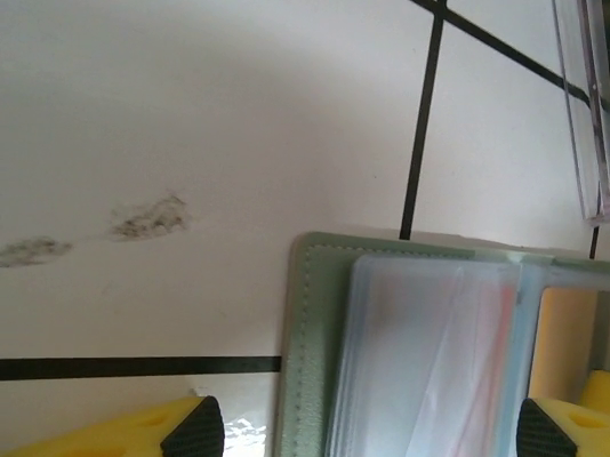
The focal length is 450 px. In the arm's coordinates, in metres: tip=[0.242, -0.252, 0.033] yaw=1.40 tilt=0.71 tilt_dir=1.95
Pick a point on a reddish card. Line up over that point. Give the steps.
Reddish card: at (491, 365)
Where the gripper would land: (312, 382)
Offset right in the image: about 0.065 m
Offset up in the image: about -0.009 m (measured in the arm's xy plane; from this camera angle, the point appears above the landing spot)
Image right, in the arm's axes = (cos(yaw), sin(yaw)) = (cos(1.40), sin(1.40)) = (0.170, 0.985)
Image up, in the arm's axes = (-sin(yaw), cos(yaw)) = (-0.985, 0.170)
Move = offset right * image right + offset up * image up = 0.065 * (0.170, 0.985) + (-0.009) * (-0.985, 0.170) = (0.020, 0.062) m
New position = tip + move = (0.242, -0.252) + (0.020, 0.062) = (0.262, -0.190) m
Distance to move = sqrt(0.020^2 + 0.062^2) = 0.065 m
Lined up already (within 0.02 m)? 0.065 >= 0.02, so no
